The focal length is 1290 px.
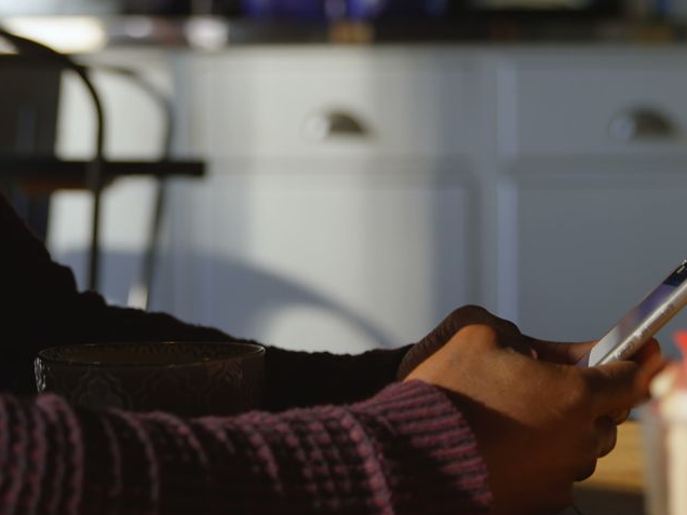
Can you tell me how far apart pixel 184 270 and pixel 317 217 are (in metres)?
0.26

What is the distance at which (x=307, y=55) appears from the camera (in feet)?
7.54

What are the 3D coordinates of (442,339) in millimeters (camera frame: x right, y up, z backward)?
(47, -39, -615)

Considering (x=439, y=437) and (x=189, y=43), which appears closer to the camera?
(x=439, y=437)

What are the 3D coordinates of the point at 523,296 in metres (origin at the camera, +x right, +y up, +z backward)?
(0.32, -0.07, -2.32)

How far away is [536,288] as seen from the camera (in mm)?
2326

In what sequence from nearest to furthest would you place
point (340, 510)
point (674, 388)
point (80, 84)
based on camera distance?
point (674, 388), point (340, 510), point (80, 84)

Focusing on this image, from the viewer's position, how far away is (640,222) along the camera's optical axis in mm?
2342

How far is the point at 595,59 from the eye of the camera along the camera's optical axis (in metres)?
2.34

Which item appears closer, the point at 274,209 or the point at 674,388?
the point at 674,388

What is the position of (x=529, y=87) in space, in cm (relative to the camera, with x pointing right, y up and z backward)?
(33, 30, -233)

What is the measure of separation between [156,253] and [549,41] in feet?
2.69

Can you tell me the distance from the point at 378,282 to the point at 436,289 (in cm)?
11

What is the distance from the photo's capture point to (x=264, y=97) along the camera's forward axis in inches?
90.8

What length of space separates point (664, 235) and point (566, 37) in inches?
15.7

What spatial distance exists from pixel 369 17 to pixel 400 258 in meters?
0.54

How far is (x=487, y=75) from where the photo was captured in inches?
91.5

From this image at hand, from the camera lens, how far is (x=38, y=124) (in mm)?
2102

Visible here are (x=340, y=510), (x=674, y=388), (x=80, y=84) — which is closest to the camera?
(x=674, y=388)

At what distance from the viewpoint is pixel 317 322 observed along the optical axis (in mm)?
2260

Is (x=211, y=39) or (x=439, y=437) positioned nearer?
(x=439, y=437)

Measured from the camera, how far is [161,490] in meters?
0.42

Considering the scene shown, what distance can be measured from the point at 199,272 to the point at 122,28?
1.51 ft
